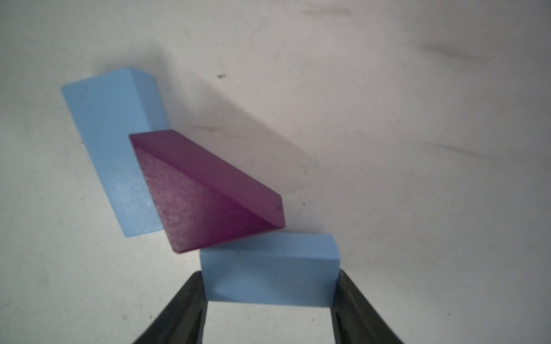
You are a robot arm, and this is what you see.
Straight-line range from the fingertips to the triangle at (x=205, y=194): 5.8 centimeters.
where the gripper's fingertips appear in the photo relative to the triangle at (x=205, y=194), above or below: Below.
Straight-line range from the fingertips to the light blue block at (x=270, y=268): 1.6 centimeters.
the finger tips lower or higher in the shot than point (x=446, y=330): Higher.
